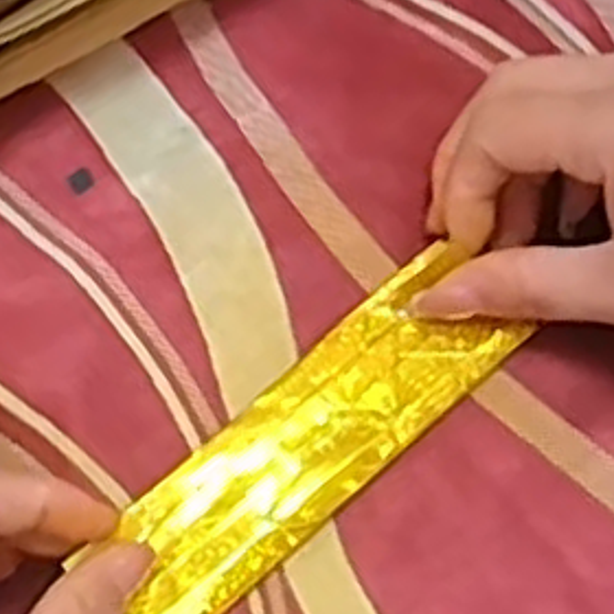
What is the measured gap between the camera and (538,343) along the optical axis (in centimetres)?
34.1

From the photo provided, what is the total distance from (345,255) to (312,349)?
30 millimetres

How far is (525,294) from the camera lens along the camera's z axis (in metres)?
0.326

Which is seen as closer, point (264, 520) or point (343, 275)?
point (264, 520)

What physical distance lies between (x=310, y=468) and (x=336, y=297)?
50 millimetres

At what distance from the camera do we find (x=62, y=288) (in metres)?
0.344

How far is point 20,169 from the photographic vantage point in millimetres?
357

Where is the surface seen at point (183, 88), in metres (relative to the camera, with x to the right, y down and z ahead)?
(-0.035, -0.062, 0.369)

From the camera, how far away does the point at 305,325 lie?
0.345m

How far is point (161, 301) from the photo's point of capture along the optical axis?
34.4 cm

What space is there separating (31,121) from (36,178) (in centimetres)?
1.8

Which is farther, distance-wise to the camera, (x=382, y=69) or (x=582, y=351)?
(x=382, y=69)

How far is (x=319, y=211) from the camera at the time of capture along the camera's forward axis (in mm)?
358

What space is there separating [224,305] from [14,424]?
62 mm

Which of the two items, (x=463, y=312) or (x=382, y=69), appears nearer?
(x=463, y=312)

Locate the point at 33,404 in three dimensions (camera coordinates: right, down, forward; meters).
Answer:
(-0.070, 0.025, 0.333)

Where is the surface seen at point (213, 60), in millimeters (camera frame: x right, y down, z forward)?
(-27, -71, 373)

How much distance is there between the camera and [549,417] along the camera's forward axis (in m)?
0.335

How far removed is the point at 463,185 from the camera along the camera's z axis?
1.066 ft

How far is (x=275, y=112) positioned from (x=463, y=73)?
0.185ft
